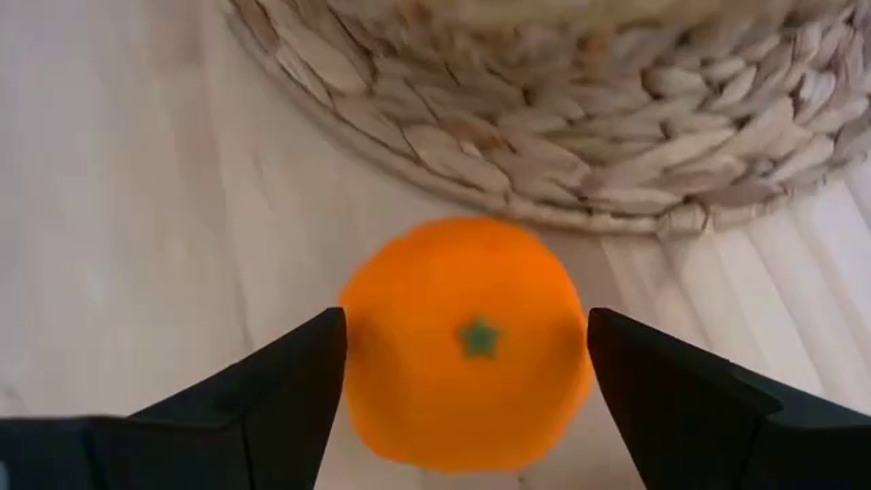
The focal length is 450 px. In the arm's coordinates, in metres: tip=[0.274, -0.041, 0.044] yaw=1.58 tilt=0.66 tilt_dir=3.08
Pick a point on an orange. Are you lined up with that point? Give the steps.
Orange: pixel (468, 395)
Spot straight below the gripper: (476, 322)
Offset right in the image ≈ -0.002 m
Offset up in the image ≈ -0.017 m
Image right, in the arm's axes = (cos(yaw), sin(yaw)) = (cos(1.58), sin(1.58)) = (-0.009, 1.000)
Image up, in the arm's axes = (-sin(yaw), cos(yaw)) = (-1.000, -0.009)
Move = offset right × image right + offset up × image up = -0.002 × (-0.009, 1.000) + (-0.017) × (-1.000, -0.009) = (0.017, -0.002) m
Target = tip + move = (0.274, -0.041) + (0.017, -0.002) = (0.291, -0.043) m
Distance to move = √(0.017² + (-0.002)²) = 0.017 m
Lined up (within 0.02 m)? 0.017 < 0.02, so yes
